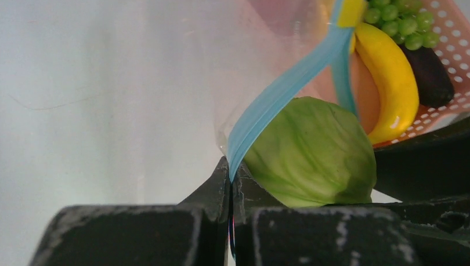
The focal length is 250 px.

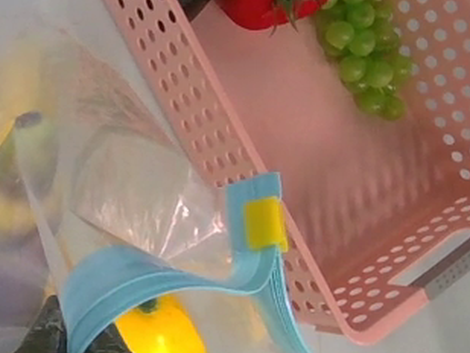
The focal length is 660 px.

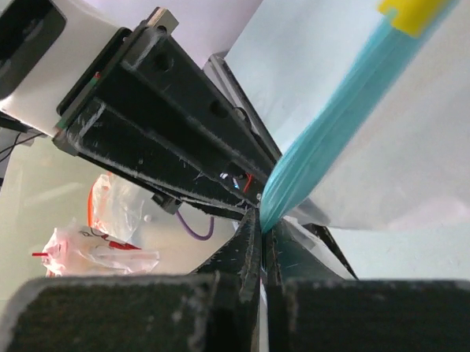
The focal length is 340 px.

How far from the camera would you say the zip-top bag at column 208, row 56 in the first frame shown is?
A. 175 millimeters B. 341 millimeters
B
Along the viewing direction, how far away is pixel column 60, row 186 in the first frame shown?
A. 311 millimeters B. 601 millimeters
A
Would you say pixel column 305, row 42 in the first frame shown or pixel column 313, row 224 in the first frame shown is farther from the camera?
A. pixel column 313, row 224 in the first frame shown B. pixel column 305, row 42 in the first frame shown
B
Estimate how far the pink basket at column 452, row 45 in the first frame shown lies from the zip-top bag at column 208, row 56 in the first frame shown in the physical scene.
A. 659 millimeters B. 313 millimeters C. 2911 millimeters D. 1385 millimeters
B
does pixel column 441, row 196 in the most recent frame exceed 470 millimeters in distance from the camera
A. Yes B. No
B
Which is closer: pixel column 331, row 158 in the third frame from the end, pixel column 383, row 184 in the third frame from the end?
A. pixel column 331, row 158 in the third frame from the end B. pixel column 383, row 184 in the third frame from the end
A
